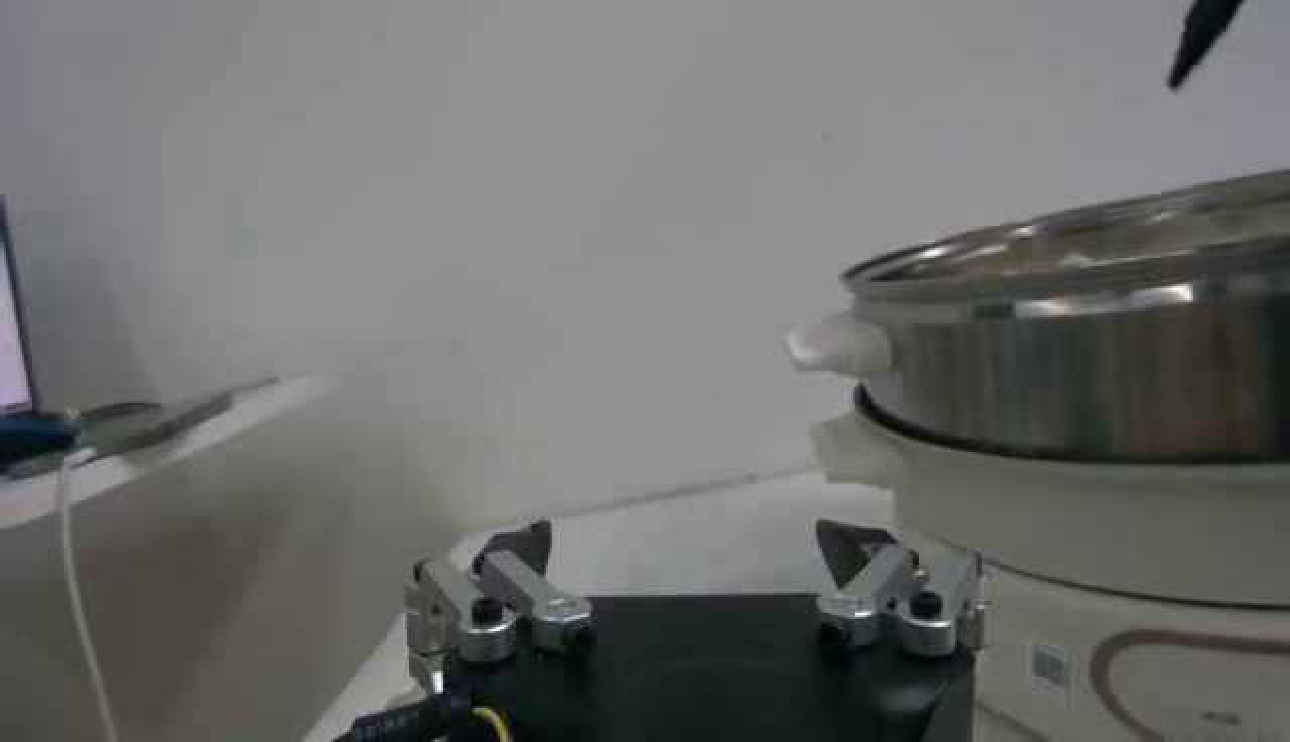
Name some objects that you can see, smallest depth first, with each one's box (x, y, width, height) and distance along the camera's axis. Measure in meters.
- stainless steel steamer pot: [843, 171, 447, 293]; 0.220 m
- white electric cooker: [786, 173, 504, 567]; 0.238 m
- computer monitor: [0, 196, 34, 219]; 0.647 m

